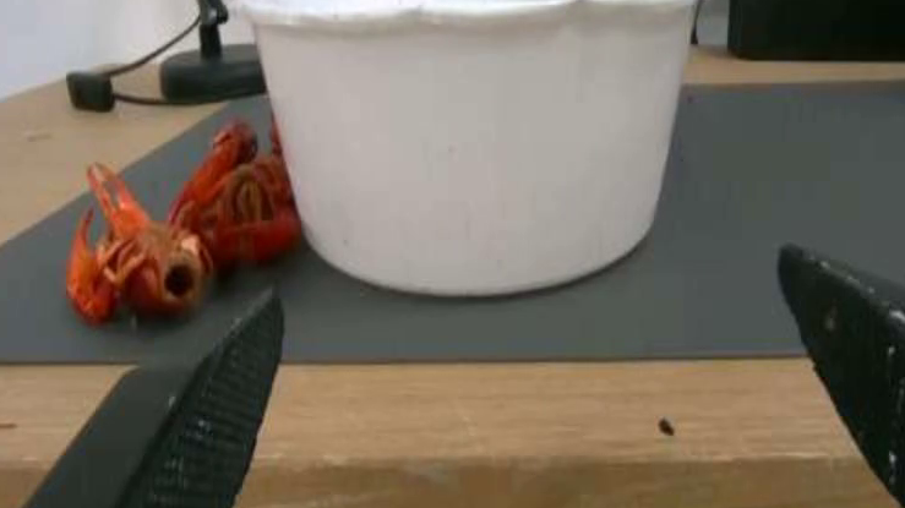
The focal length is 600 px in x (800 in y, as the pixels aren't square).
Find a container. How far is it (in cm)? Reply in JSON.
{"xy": [475, 115], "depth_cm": 21.1}
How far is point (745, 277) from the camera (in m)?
0.258
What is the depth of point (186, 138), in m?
0.484
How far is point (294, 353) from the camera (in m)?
0.221
